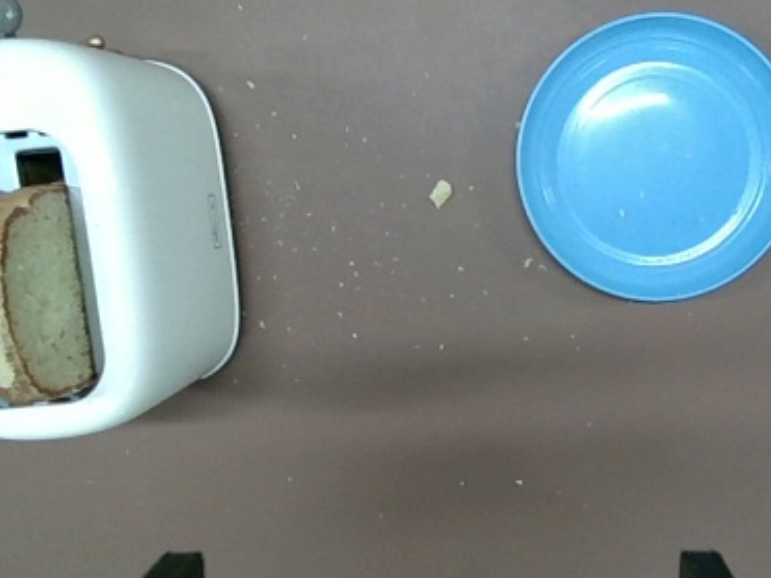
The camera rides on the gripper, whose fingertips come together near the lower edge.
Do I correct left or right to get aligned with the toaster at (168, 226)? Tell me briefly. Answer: Left, that's it.
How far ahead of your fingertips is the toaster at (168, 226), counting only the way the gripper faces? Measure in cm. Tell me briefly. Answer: Approx. 32.1 cm.
